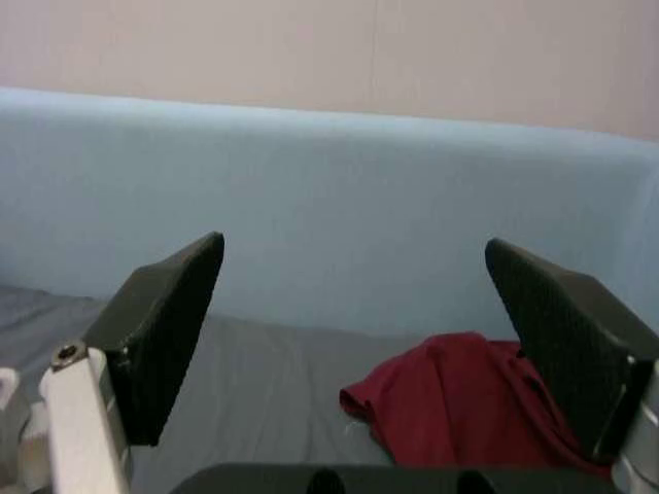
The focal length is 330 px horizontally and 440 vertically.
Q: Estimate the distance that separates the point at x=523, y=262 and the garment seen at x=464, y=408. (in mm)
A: Roughly 416 millimeters.
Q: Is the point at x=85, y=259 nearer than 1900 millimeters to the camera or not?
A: Yes.
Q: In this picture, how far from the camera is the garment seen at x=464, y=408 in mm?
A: It's roughly 466 millimeters from the lens.
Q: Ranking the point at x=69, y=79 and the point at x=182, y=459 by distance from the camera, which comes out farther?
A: The farther one is the point at x=69, y=79.
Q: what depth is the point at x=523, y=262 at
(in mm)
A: 107 millimeters, roughly.
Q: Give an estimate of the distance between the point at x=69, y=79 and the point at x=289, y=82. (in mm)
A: Straight line: 560 millimeters.
